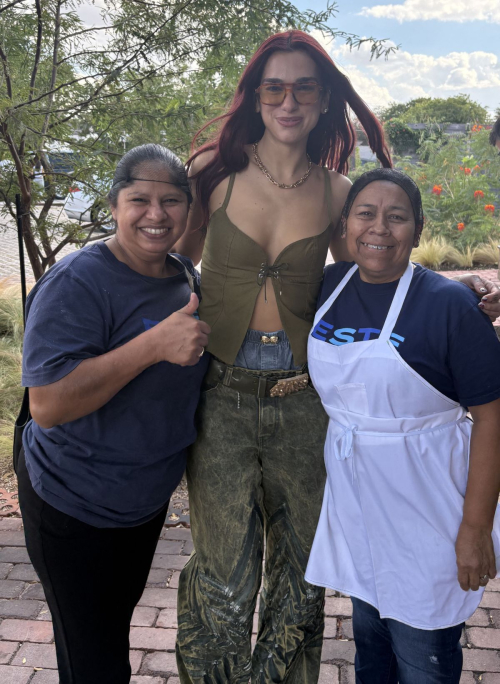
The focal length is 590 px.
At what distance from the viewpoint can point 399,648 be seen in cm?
181

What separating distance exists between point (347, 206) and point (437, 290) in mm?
440

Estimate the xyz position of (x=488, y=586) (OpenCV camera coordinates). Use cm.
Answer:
(123, 126, 306)

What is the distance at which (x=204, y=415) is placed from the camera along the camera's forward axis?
6.72 ft

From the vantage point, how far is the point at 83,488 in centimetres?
172

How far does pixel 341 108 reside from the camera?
7.46 feet

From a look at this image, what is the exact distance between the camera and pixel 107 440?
1.72m

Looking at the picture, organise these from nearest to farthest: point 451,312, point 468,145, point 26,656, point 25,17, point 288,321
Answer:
point 451,312 → point 288,321 → point 26,656 → point 25,17 → point 468,145

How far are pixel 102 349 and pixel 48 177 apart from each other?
7.62 feet

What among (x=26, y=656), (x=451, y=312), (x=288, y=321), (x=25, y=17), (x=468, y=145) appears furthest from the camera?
(x=468, y=145)

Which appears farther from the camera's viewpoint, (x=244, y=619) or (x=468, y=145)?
(x=468, y=145)

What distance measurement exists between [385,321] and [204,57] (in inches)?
89.4

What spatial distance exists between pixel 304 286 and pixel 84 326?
0.81 metres

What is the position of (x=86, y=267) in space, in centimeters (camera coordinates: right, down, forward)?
(-47, -21, 170)

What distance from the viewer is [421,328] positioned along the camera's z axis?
5.61 feet

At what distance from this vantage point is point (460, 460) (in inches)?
69.5

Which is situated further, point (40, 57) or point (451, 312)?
point (40, 57)

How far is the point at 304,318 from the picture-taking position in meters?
2.07

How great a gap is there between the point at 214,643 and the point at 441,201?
32.3 feet

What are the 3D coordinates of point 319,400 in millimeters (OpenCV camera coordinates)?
(241, 203, 2061)

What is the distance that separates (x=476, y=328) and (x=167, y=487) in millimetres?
1049

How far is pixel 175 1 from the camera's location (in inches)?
125

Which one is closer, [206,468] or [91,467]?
[91,467]
